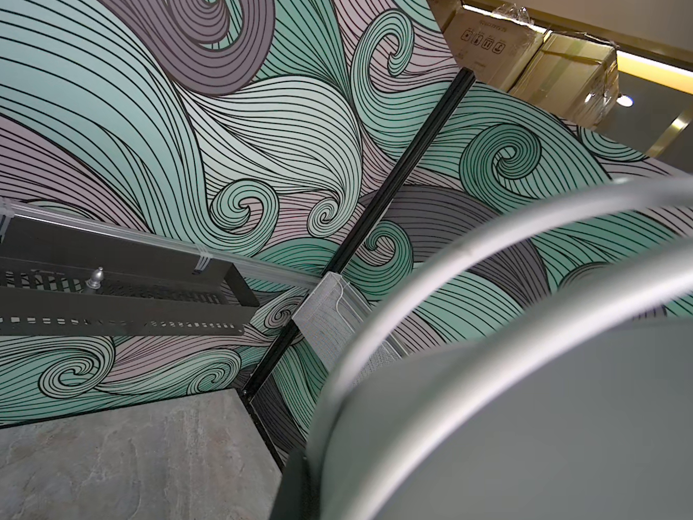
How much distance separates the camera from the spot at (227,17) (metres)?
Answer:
It's 0.444 metres away.
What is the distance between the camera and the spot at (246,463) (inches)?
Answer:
I'd estimate 31.3 inches.
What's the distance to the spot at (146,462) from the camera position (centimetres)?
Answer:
Maybe 64.3 centimetres.
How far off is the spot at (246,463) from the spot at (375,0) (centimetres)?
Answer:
Best guess: 91.3 centimetres.
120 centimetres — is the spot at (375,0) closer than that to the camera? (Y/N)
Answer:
Y
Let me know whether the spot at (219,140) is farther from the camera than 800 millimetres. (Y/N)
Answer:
N
